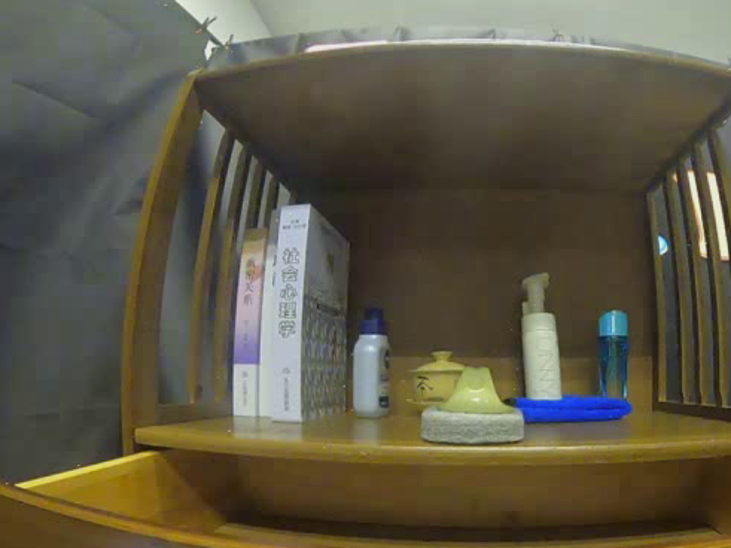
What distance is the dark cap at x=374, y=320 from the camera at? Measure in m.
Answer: Approx. 0.508 m.
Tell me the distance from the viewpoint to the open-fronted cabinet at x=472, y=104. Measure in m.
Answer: Approx. 0.452 m.
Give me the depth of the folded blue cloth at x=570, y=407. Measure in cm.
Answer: Approx. 41.3 cm.
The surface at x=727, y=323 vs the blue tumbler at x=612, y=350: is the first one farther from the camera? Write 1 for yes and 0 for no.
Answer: 0
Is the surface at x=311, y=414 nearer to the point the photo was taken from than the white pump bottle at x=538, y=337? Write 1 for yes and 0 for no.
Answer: 1
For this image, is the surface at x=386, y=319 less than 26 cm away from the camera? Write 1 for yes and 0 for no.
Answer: 0
